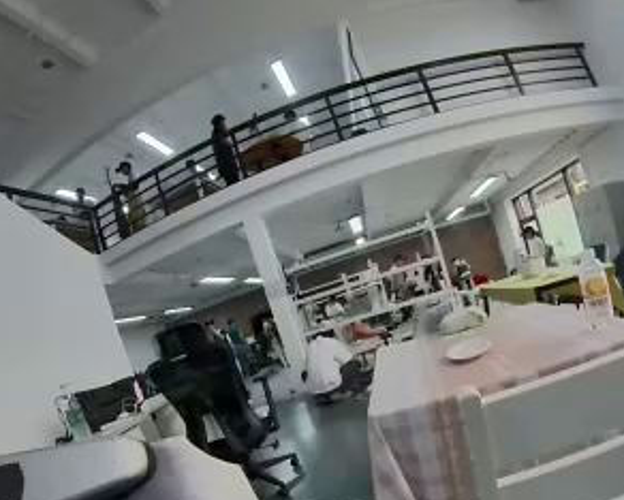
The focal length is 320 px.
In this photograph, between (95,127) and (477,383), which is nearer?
(477,383)

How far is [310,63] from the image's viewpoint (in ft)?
16.27

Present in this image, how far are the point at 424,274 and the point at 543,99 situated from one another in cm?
276.5

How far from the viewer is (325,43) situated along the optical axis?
476.2cm

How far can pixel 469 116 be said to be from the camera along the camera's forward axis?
3.65 m

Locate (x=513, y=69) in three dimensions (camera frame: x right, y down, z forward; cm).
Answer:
(260.2, -258.8, 385.9)

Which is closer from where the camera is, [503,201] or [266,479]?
[266,479]

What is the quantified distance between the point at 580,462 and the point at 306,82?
5758 millimetres

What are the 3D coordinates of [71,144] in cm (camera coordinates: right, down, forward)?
(-356.6, -176.2, 441.7)

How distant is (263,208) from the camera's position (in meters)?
3.92

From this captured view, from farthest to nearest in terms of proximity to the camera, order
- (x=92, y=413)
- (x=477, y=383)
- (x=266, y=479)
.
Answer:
1. (x=266, y=479)
2. (x=92, y=413)
3. (x=477, y=383)

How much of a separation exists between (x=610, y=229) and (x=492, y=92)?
2.57 m

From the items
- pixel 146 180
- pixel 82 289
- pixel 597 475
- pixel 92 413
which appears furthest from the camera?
pixel 146 180

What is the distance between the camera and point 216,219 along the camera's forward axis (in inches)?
157.60

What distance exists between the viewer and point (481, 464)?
28.4 cm

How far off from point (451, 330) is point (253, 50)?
482.0 cm

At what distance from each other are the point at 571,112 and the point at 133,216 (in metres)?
6.09

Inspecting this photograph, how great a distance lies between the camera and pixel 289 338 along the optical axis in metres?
3.61

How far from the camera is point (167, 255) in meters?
4.10

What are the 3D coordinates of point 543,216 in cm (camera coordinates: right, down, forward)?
(424.8, -82.9, 531.2)

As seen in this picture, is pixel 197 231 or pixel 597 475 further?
pixel 197 231

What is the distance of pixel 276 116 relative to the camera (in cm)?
431.5

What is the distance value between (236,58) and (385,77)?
206.4cm
